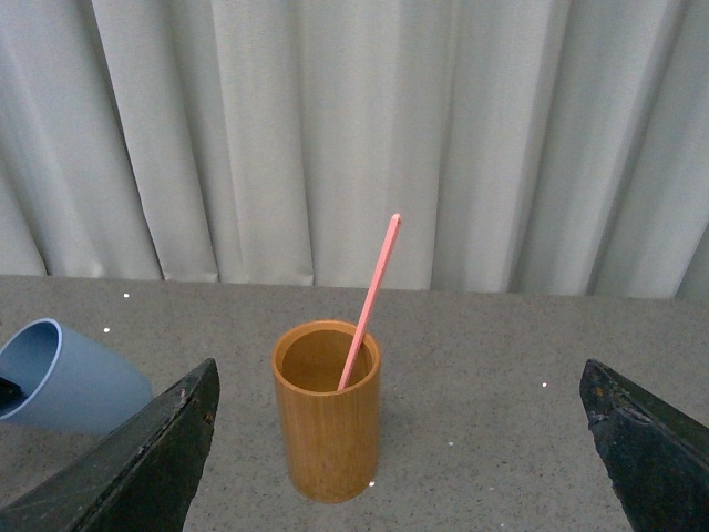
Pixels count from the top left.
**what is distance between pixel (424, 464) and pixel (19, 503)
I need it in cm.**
approx. 37.7 centimetres

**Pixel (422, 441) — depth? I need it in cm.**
approx. 41.5 centimetres

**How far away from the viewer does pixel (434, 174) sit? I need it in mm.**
approx. 564 millimetres

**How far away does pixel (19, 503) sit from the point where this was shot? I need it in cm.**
approx. 6.1 centimetres

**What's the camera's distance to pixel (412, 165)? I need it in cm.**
approx. 54.6 centimetres

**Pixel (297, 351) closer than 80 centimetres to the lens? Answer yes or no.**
yes

